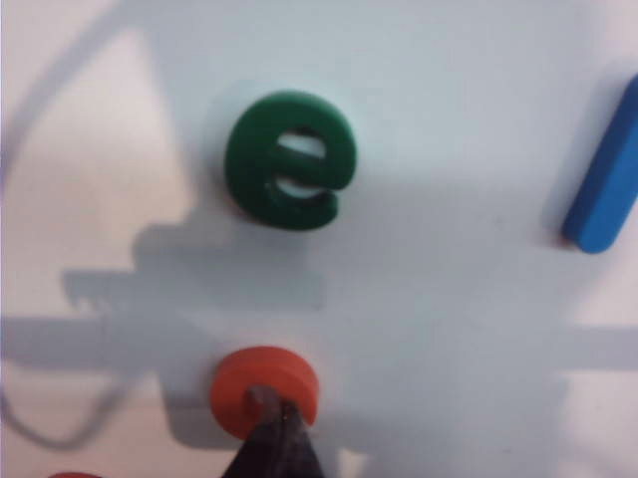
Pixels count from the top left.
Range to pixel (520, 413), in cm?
10.8 centimetres
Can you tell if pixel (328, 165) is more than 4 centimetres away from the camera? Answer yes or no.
yes
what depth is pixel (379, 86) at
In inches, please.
3.0 inches
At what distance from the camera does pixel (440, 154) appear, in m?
0.080 metres
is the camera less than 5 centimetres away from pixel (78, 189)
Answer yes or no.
no
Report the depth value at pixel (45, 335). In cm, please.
9.9 centimetres
